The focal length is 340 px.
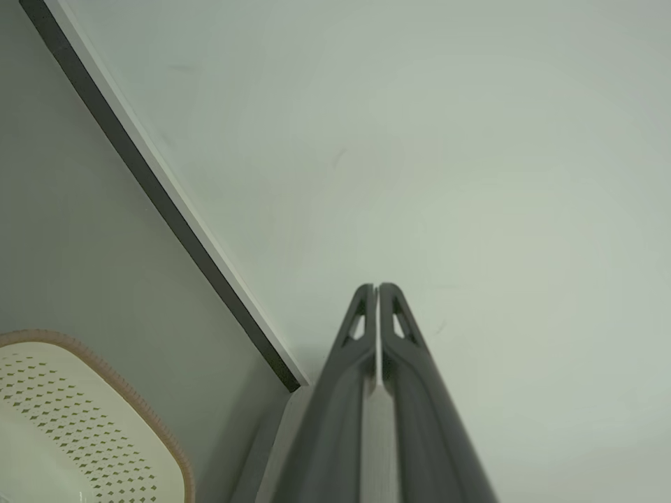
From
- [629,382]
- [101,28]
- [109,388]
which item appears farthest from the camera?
[629,382]

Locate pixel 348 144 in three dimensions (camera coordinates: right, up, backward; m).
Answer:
(0.023, 0.177, -0.569)

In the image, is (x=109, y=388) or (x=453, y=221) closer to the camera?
(x=109, y=388)

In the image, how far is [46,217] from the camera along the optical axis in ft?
1.63

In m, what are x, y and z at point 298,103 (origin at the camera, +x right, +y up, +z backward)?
(-0.056, 0.234, -0.553)

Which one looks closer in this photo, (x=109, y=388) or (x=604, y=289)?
(x=109, y=388)

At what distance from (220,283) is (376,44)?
0.55 meters

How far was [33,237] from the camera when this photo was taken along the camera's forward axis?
474 mm

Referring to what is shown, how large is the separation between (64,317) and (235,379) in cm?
35.7

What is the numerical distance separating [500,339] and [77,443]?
0.74 metres

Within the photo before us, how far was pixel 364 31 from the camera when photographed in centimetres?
48.7

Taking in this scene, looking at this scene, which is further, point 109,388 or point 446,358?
point 446,358

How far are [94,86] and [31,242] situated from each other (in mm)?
283

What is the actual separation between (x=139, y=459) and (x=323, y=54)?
600 mm

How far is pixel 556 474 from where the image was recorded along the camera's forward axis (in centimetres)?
92.1

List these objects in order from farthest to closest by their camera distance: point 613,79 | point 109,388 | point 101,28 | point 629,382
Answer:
point 629,382
point 101,28
point 613,79
point 109,388

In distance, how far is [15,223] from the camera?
18.03 inches

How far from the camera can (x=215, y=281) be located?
76.0cm

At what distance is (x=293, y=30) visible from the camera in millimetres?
504

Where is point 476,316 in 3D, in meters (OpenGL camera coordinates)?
(0.301, -0.139, -0.694)

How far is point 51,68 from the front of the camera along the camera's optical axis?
561 millimetres

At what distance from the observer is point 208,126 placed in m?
0.60

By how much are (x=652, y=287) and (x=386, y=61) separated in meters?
0.65
